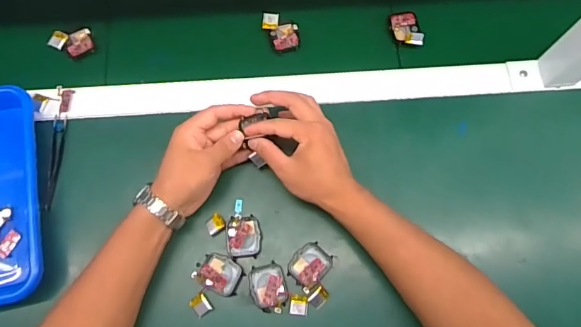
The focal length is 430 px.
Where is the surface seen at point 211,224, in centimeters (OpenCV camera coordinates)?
(-8.9, 6.9, 48.8)

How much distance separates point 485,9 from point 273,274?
568 mm

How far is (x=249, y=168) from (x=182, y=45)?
194mm

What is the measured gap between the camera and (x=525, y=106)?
1.765 feet

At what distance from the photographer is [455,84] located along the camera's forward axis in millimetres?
543

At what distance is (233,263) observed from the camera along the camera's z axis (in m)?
0.481

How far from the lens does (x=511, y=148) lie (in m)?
0.531

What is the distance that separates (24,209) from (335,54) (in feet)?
1.333

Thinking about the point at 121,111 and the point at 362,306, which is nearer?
the point at 362,306

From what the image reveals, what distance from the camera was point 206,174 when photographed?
1.470 feet

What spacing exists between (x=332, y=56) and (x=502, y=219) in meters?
0.282

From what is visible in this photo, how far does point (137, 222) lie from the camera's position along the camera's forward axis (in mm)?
439

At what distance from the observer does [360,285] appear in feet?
1.573

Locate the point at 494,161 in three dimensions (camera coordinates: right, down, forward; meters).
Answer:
(0.248, -0.002, 0.527)

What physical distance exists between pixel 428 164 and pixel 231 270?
265mm

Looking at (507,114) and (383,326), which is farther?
(507,114)

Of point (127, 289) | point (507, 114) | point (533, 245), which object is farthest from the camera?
point (507, 114)

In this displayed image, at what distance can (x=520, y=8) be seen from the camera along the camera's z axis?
0.698 metres

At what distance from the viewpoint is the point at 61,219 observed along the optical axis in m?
0.512

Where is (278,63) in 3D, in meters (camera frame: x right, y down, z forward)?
(-0.015, -0.129, 0.560)

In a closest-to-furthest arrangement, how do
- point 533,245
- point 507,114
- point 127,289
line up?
point 127,289 < point 533,245 < point 507,114

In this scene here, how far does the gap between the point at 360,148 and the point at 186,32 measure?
0.273 meters

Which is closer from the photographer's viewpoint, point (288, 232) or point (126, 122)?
point (288, 232)
